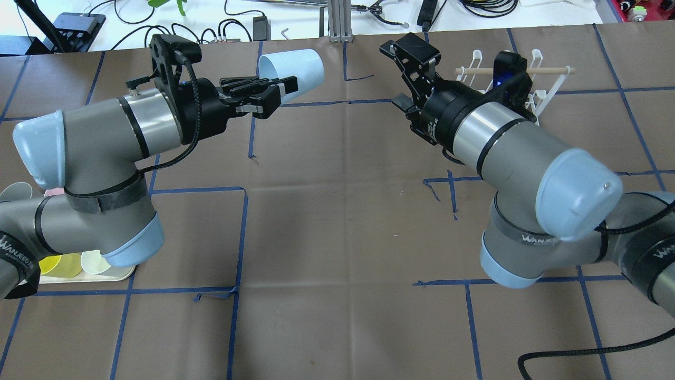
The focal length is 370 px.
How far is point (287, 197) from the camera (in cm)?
87.6
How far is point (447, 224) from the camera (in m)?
0.831
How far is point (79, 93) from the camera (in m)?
1.049
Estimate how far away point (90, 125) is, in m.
0.388
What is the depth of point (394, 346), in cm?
72.9
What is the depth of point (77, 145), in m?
0.381
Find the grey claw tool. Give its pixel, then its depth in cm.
(376, 9), 120.9 cm
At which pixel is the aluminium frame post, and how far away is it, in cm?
(340, 30), 103.2 cm
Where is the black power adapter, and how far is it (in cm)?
(261, 27), 120.4 cm
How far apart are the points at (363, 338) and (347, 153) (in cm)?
42.9
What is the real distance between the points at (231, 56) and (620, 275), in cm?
111.2
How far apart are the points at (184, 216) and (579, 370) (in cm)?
88.6
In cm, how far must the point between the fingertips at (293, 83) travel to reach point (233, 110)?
12.1
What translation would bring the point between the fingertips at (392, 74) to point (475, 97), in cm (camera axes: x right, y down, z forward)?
7.6, 6.7, -12.9
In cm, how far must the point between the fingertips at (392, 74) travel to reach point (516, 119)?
22.0
